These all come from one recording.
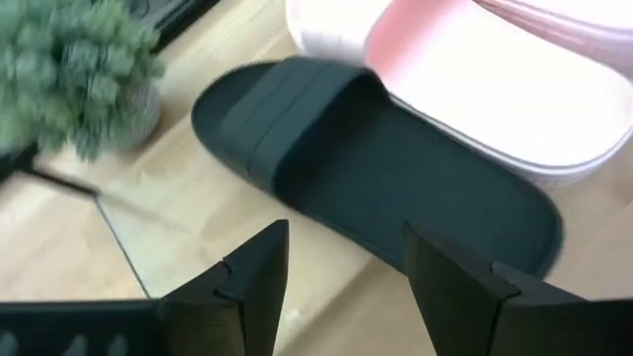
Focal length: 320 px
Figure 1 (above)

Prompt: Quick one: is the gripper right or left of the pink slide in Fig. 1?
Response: left

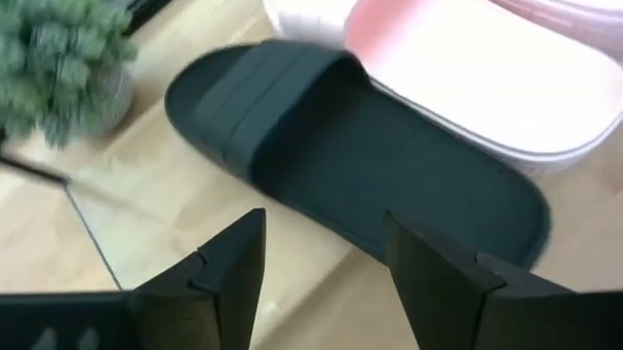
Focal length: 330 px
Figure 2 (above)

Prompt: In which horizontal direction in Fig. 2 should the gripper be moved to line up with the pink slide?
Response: right

